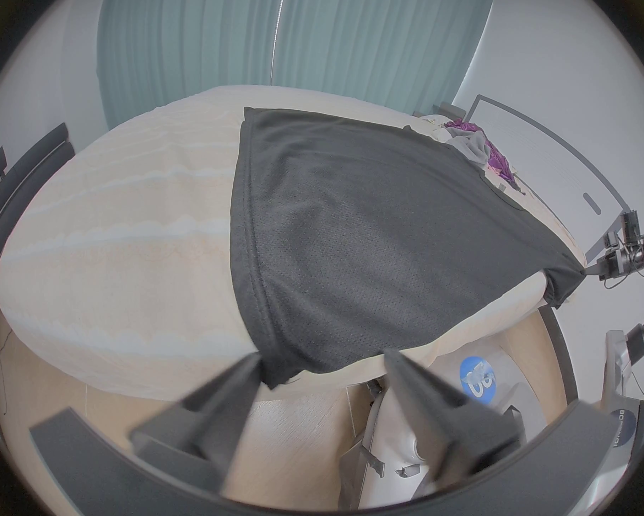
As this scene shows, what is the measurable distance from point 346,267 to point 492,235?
0.213 metres

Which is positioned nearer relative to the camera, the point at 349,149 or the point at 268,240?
the point at 268,240

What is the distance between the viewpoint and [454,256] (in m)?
0.140

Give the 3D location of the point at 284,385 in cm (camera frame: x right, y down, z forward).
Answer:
(-2.2, 7.2, 9.1)

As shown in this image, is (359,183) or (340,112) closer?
(359,183)

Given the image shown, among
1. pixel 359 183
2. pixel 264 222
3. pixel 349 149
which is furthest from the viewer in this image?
pixel 349 149

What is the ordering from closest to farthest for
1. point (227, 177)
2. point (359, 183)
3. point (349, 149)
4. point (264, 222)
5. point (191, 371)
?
point (191, 371)
point (264, 222)
point (227, 177)
point (359, 183)
point (349, 149)

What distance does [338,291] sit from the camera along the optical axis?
10.3 centimetres

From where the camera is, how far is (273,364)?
0.271 ft

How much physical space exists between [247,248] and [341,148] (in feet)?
0.618

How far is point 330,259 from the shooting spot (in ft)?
0.376

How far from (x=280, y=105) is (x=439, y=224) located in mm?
483

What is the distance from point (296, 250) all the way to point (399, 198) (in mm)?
124

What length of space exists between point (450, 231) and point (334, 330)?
15.6 cm

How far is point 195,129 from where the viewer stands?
8.76 inches

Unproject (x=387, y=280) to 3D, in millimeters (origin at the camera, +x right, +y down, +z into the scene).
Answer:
(42, 14, 114)

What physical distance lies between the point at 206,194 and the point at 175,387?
0.136 metres

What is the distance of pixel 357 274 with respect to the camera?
112 mm

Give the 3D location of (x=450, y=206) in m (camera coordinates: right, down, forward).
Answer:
(0.158, -0.064, 0.192)

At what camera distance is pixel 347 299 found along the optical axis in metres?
0.101

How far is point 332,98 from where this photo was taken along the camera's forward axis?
2.287 ft

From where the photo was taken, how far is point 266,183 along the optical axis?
14.1 cm
